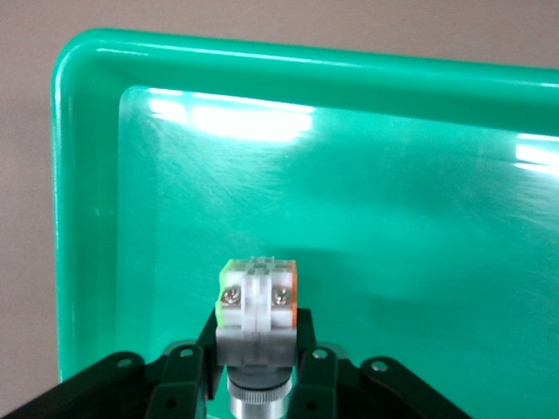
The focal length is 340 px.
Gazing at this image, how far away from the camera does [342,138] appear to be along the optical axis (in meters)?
0.161

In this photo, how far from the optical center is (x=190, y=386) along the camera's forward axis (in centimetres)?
9.3

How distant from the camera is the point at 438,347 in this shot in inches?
6.84

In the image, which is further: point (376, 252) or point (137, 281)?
point (137, 281)

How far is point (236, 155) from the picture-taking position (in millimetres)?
173

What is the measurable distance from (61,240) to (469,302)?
0.685 feet

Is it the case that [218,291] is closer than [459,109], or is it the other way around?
[459,109]

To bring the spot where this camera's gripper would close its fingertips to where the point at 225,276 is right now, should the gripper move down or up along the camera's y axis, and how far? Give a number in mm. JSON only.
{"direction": "up", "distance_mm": 37}

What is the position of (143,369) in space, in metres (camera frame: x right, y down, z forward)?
(-0.046, 0.052, 0.111)

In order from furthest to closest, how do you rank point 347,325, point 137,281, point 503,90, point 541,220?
1. point 137,281
2. point 347,325
3. point 541,220
4. point 503,90

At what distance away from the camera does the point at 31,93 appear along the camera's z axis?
0.625 ft

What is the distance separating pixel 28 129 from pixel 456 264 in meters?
0.246

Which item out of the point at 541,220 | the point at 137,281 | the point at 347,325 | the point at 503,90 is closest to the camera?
the point at 503,90

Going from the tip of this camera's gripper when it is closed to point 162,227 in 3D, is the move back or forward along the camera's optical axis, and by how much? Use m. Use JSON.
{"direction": "forward", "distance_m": 0.026}

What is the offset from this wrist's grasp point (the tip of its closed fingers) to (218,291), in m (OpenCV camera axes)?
(-0.026, -0.018, 0.028)

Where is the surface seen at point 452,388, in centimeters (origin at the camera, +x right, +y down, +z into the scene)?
(9.0, 9.3, 17.7)

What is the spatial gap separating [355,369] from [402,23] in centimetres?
14.4

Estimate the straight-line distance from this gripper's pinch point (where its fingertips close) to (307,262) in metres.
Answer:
0.046

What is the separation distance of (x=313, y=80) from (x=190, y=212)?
0.094 m

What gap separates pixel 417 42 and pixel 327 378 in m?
0.142

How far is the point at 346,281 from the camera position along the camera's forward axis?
0.176 m

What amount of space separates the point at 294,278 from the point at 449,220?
0.081 m

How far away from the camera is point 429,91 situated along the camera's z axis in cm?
13.3

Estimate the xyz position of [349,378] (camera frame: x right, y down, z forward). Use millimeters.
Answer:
(22, 55, 112)

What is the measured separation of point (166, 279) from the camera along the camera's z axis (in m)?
0.197

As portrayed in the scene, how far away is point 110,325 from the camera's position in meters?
0.208

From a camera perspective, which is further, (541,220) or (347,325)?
(347,325)
